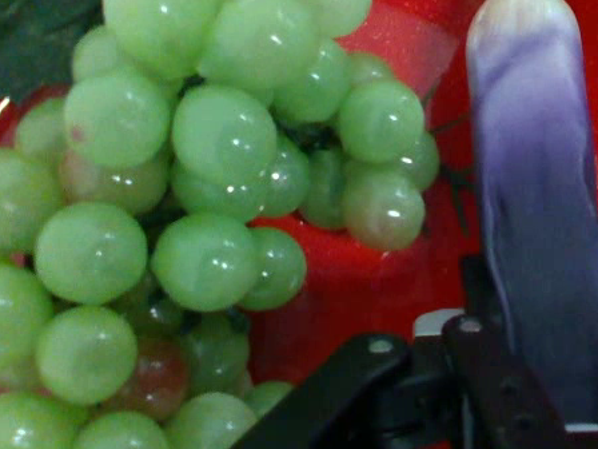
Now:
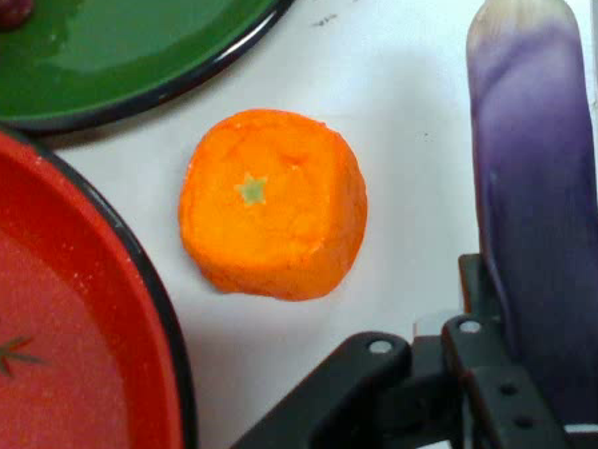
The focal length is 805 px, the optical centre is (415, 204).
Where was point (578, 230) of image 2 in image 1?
moved
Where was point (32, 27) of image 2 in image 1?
out of view
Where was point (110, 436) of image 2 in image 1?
hidden
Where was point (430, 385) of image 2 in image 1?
moved
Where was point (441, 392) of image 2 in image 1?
moved
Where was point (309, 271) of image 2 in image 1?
out of view
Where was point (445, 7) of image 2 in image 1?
out of view
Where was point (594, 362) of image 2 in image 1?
moved
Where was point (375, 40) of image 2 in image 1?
out of view
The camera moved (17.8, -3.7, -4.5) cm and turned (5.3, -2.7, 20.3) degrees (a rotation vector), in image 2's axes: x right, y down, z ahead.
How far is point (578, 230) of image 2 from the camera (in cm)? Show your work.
Same point in image 1: it moved, so can't triangulate
Estimated depth ≈ 17.1 cm
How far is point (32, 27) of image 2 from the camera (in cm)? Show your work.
Same point in image 1: out of view, so can't triangulate
Estimated depth ≈ 30.8 cm
